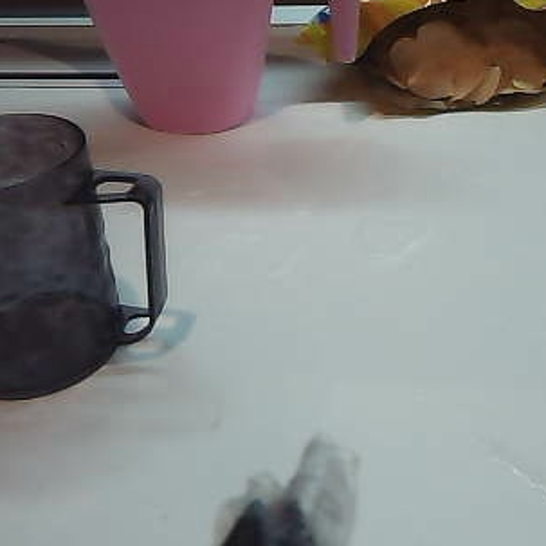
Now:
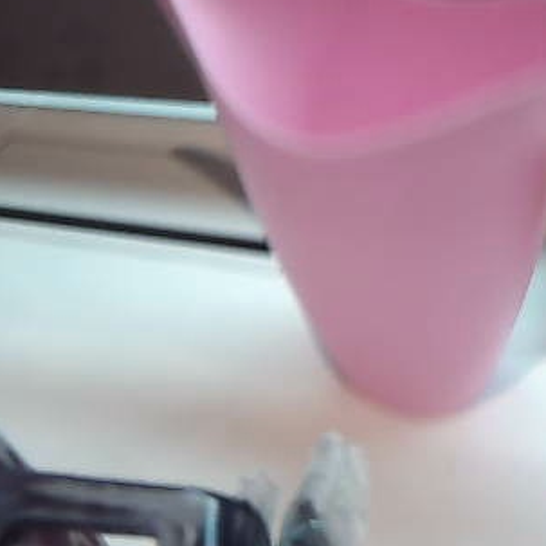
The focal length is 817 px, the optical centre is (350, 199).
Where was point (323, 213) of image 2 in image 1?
out of view
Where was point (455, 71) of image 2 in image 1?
out of view
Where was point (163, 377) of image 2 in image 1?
out of view
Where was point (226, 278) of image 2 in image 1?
[44, 90]
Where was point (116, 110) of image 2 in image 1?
out of view
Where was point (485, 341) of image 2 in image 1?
[240, 37]
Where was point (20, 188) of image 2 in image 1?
out of view
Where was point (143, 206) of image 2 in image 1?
out of view
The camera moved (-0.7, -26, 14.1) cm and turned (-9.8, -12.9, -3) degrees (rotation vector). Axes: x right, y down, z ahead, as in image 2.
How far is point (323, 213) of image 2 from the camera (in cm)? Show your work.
In image 1: out of view, so can't triangulate
Estimated depth: about 32.3 cm
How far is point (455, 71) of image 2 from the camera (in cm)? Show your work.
In image 1: out of view, so can't triangulate
Estimated depth: about 37.0 cm
